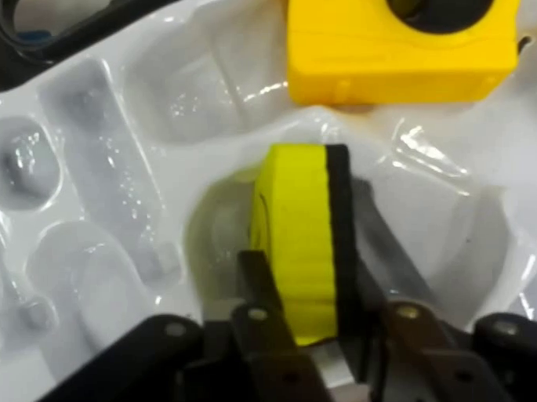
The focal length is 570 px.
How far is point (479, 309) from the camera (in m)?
0.162
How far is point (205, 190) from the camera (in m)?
0.167
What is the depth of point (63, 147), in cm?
17.5
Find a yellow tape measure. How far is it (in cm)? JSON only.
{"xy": [401, 37], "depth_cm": 15.9}
